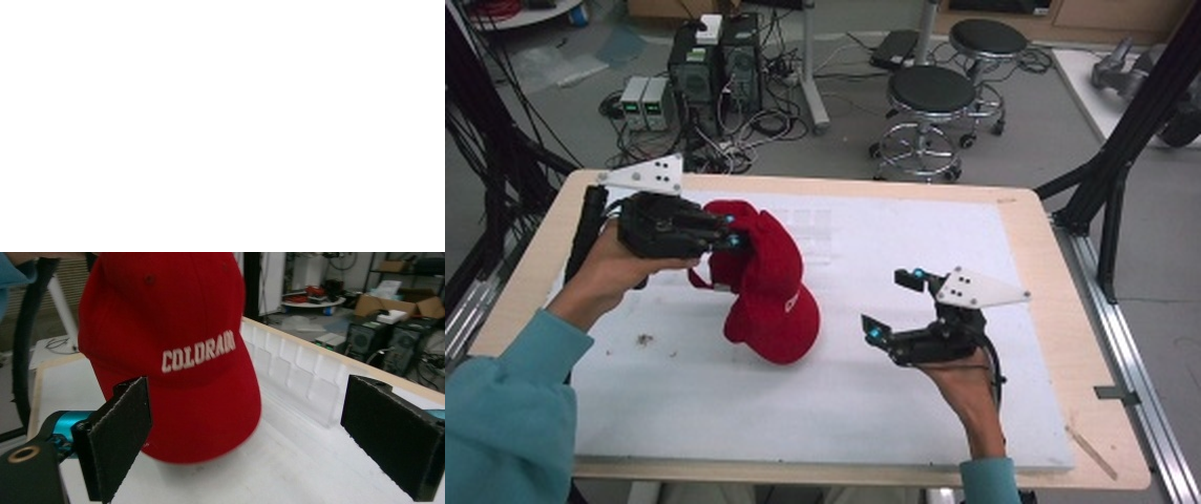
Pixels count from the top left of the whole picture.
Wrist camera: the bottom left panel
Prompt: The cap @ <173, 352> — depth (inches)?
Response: 7.2

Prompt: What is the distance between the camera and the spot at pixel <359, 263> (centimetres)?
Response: 277.3

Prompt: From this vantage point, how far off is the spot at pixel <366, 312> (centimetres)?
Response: 225.4

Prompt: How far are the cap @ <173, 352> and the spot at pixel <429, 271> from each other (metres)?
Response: 2.943

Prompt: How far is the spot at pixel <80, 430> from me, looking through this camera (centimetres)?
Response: 6.0

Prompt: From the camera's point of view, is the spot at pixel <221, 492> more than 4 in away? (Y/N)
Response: Y

